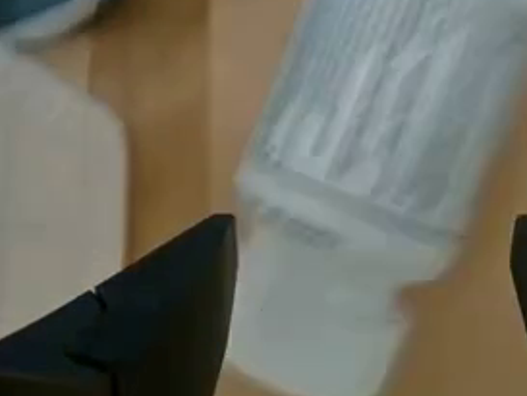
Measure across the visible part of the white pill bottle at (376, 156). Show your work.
Physical size ≈ 4.6 cm
Endpoints: (263, 113), (477, 195)
Apparent size = √((477 - 263)² + (195 - 113)²) = 229 px
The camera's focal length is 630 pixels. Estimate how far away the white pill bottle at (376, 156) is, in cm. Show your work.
Depth = focal length · physical size / apparent size = 630 · 4.6 / 229 = 12.7 cm
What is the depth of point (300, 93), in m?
0.12
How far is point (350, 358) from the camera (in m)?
0.13
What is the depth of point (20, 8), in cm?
21.0
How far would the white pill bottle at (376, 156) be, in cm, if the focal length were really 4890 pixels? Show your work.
Depth = focal length · physical size / apparent size = 4890 · 4.6 / 229 = 98.2 cm
